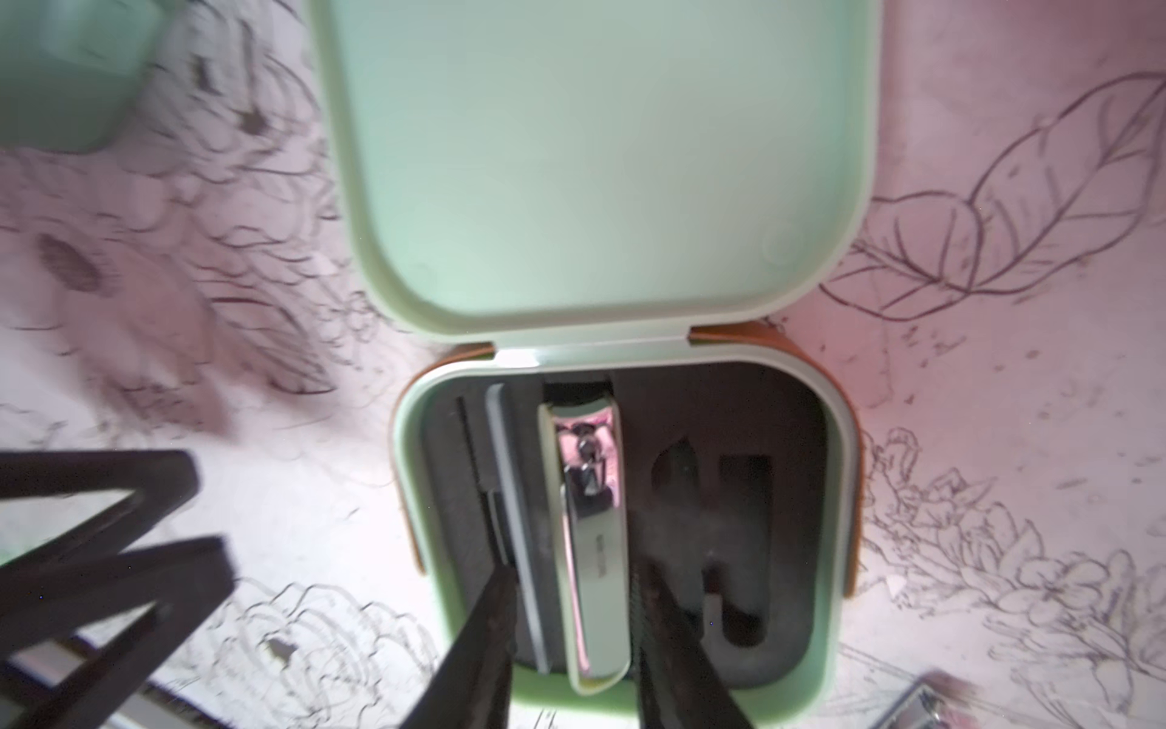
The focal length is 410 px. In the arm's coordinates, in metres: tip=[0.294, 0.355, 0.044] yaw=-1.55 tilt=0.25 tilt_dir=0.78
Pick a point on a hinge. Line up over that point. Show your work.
Hinge: pixel (593, 347)
Going straight down, the gripper lands at: (582, 563)
Offset right in the picture ≈ 0.001 m
Offset up in the picture ≈ 0.052 m
Picture right, in the arm's axes = (cos(yaw), sin(yaw)) = (cos(-1.55), sin(-1.55)) = (0.021, -1.000)
Picture up, in the arm's axes = (-sin(yaw), cos(yaw)) = (1.000, 0.021)
Move = offset right × picture right + offset up × picture up = 0.001 × (0.021, -1.000) + 0.052 × (1.000, 0.021) = (0.052, 0.000) m
Target = tip + move = (0.294, 0.355) + (0.052, 0.000) = (0.346, 0.355) m
Length of the move = √(0.052² + 0.000²) = 0.052 m
Lined up before the move (within 0.02 m)? 0.052 ≥ 0.02, so no
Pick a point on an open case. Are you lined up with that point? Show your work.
Open case: pixel (593, 158)
Going straight down, the gripper lands at: (582, 563)
Offset right in the picture ≈ 0.000 m
Offset up in the picture ≈ 0.088 m
Picture right, in the arm's axes = (cos(yaw), sin(yaw)) = (cos(-1.55), sin(-1.55)) = (0.021, -1.000)
Picture up, in the arm's axes = (-sin(yaw), cos(yaw)) = (1.000, 0.021)
Move = offset right × picture right + offset up × picture up = 0.000 × (0.021, -1.000) + 0.088 × (1.000, 0.021) = (0.088, 0.002) m
Target = tip + move = (0.294, 0.355) + (0.088, 0.002) = (0.382, 0.357) m
Length of the move = √(0.088² + 0.002²) = 0.088 m
Lined up (within 0.02 m)? 0.088 ≥ 0.02, so no
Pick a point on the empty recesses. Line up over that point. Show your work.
Empty recesses: pixel (744, 505)
Going straight down, the gripper lands at: (582, 563)
Offset right in the picture ≈ 0.038 m
Offset up in the picture ≈ 0.014 m
Picture right, in the arm's axes = (cos(yaw), sin(yaw)) = (cos(-1.55), sin(-1.55)) = (0.021, -1.000)
Picture up, in the arm's axes = (-sin(yaw), cos(yaw)) = (1.000, 0.021)
Move = offset right × picture right + offset up × picture up = 0.038 × (0.021, -1.000) + 0.014 × (1.000, 0.021) = (0.015, -0.038) m
Target = tip + move = (0.294, 0.355) + (0.015, -0.038) = (0.309, 0.317) m
Length of the move = √(0.015² + (-0.038)²) = 0.041 m
Lined up before the move (within 0.02 m)? 0.041 ≥ 0.02, so no
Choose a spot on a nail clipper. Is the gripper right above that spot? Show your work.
Nail clipper: pixel (589, 536)
Going straight down, the gripper lands at: (582, 563)
Offset right in the picture ≈ 0.001 m
Offset up in the picture ≈ 0.007 m
Picture right, in the arm's axes = (cos(yaw), sin(yaw)) = (cos(-1.55), sin(-1.55)) = (0.021, -1.000)
Picture up, in the arm's axes = (-sin(yaw), cos(yaw)) = (1.000, 0.021)
Move = offset right × picture right + offset up × picture up = 0.001 × (0.021, -1.000) + 0.007 × (1.000, 0.021) = (0.007, -0.001) m
Target = tip + move = (0.294, 0.355) + (0.007, -0.001) = (0.301, 0.354) m
Length of the move = √(0.007² + (-0.001)²) = 0.007 m
Lined up (within 0.02 m)? 0.007 < 0.02, so yes
